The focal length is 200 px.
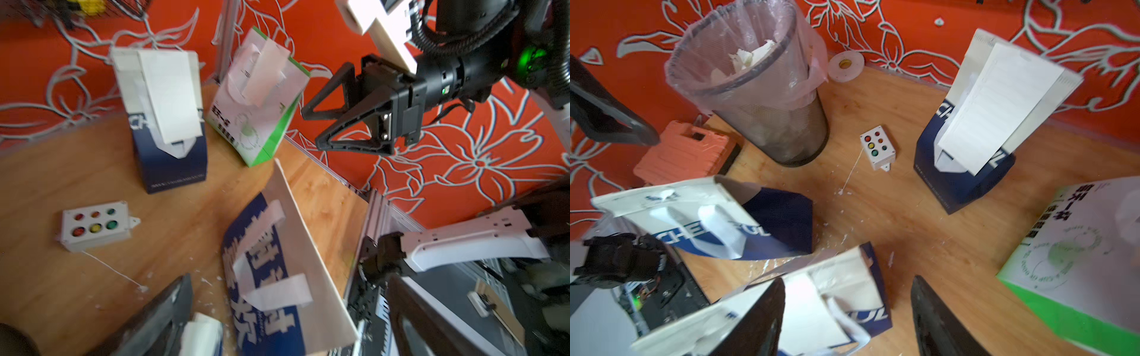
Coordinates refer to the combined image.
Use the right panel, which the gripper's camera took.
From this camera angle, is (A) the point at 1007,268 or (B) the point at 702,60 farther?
(B) the point at 702,60

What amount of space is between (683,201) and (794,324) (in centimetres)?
20.0

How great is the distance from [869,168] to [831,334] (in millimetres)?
328

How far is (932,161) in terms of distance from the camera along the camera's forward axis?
352mm

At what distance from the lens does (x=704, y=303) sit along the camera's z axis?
43.3cm

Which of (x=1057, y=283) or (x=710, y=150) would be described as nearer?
(x=1057, y=283)

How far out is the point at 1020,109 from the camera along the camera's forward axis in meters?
0.226

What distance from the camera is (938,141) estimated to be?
33.1cm

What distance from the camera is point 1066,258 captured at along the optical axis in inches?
9.94

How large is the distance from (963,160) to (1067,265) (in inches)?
6.54

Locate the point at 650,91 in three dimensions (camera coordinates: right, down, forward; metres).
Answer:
(-0.587, -0.226, 0.590)

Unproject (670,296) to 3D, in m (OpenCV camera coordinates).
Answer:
(-0.403, 0.260, 0.451)

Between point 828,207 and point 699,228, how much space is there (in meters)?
0.242

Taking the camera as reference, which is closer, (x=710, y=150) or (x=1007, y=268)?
(x=1007, y=268)

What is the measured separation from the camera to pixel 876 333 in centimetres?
24.7

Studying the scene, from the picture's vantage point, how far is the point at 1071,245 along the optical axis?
0.845 feet

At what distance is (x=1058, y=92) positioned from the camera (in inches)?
7.73
